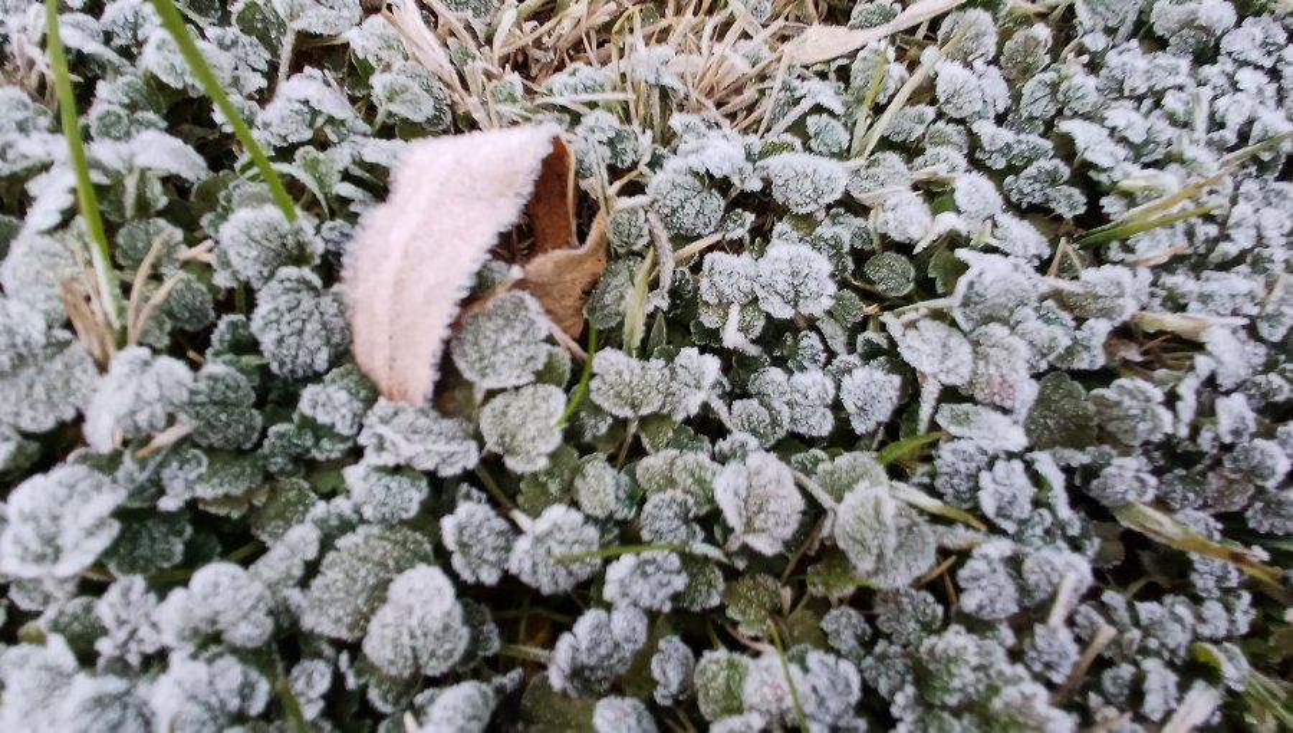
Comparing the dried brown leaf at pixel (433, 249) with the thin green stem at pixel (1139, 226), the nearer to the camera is the dried brown leaf.
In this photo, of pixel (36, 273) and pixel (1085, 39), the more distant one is pixel (1085, 39).
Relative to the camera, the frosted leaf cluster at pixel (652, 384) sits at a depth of 17.9 cm.
